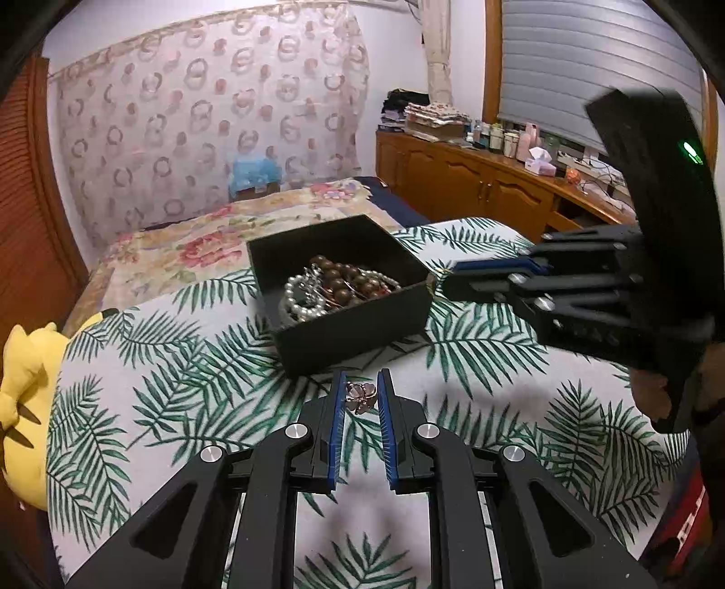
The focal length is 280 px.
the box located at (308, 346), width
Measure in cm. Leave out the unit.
15
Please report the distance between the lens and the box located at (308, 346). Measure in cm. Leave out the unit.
19
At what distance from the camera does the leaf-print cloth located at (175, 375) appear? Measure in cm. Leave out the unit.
20
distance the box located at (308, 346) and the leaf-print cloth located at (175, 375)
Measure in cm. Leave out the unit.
13
